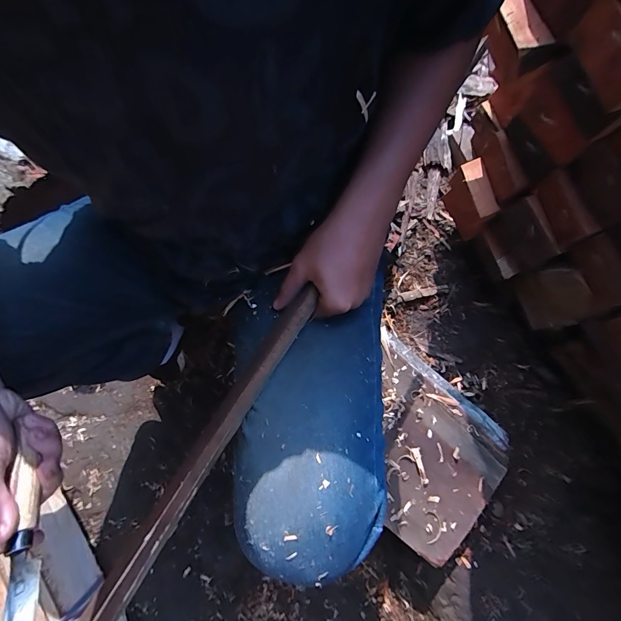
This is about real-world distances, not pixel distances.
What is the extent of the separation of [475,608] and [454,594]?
2.03 inches

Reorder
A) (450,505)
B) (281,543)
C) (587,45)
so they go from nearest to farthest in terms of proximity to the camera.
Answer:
(281,543) < (587,45) < (450,505)

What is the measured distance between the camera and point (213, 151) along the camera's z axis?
0.764 feet

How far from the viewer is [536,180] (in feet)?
2.041

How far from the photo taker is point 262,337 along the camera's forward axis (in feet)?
1.147

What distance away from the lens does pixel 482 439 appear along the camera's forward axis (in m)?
0.716

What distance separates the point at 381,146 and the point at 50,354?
42.7 centimetres

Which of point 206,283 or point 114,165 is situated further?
point 206,283

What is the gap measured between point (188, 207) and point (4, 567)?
24.03 inches

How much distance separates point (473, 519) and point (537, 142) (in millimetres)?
707

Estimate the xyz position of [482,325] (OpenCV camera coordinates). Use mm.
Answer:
(422, 38, 846)

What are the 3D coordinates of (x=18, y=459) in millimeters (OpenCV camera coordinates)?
(-227, 116, 267)

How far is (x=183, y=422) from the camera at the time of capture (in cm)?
83.8

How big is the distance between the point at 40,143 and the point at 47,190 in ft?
1.462

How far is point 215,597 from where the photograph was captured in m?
0.729

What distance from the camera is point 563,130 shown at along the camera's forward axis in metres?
0.538

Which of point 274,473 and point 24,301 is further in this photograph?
point 24,301

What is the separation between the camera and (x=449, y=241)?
901 mm

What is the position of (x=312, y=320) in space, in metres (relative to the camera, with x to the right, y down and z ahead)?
(0.002, 0.010, 0.338)

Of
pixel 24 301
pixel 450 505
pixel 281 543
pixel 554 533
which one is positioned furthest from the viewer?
pixel 554 533

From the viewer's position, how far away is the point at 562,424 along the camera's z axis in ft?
2.531

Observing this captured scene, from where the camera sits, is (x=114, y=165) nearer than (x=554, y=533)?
Yes
